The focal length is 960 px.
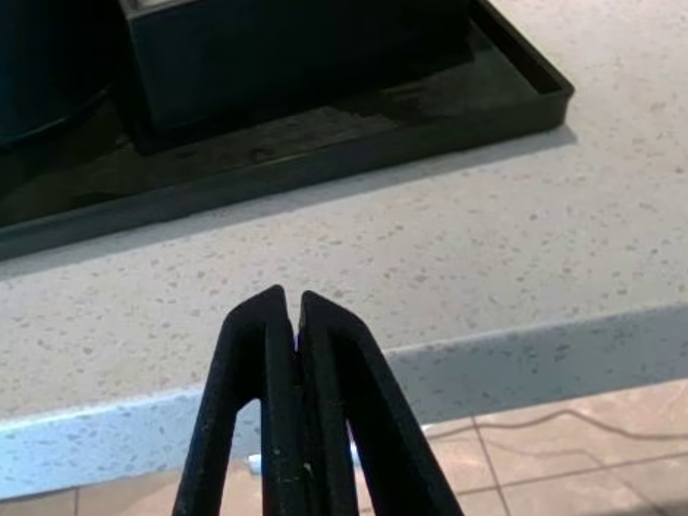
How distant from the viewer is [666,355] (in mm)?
379

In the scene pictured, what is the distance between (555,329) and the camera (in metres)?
0.362

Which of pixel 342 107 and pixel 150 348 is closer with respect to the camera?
pixel 150 348

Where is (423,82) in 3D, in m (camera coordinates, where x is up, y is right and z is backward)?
(0.086, 0.036, -0.498)

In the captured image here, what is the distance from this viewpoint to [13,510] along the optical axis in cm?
139.5

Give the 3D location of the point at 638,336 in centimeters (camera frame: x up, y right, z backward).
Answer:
(-3.0, 10.7, -37.1)

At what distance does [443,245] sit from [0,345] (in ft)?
0.613

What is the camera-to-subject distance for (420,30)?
0.509 meters

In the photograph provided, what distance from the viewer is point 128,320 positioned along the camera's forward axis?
38.3 cm

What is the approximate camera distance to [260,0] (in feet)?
1.541

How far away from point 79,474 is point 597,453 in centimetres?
115.4

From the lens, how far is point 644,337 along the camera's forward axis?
372 millimetres

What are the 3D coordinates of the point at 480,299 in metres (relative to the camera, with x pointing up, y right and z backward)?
(-0.017, 0.049, -0.374)

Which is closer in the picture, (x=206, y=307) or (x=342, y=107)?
(x=206, y=307)

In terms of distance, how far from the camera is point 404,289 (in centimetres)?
38.3

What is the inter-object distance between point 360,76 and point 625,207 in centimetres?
16.2

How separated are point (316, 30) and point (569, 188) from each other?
153 millimetres

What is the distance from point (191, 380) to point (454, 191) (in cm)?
14.8

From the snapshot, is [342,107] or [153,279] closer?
[153,279]

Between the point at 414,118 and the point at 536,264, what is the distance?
0.117 m

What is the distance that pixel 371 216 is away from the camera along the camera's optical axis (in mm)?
422
